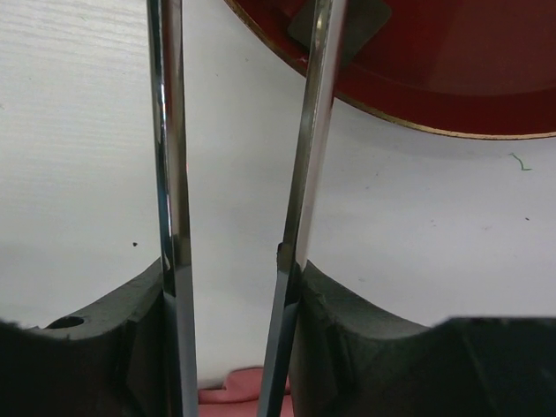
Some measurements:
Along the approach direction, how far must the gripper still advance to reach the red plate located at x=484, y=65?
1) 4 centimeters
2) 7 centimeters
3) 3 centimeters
2) 7 centimeters
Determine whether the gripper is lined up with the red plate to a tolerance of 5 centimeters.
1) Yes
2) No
2) No
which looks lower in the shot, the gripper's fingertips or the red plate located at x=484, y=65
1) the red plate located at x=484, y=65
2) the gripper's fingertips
2) the gripper's fingertips
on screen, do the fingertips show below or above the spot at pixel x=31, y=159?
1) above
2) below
2) below
